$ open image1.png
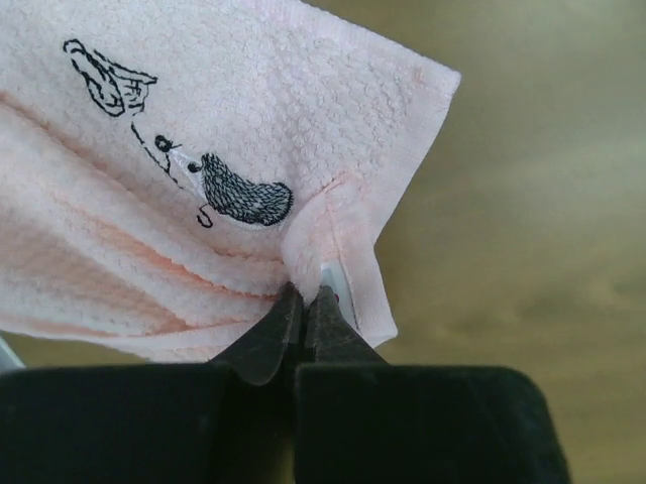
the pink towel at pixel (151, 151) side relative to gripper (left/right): left
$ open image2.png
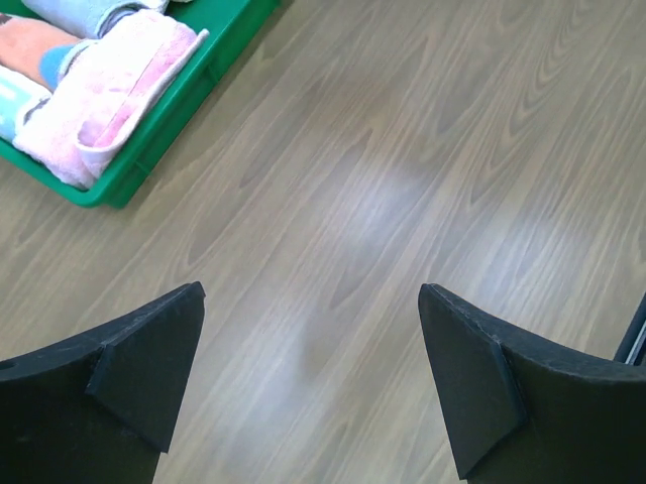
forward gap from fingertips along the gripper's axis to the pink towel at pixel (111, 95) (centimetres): 25.1
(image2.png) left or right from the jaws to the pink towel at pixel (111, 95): left
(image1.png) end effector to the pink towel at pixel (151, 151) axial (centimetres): 2.5
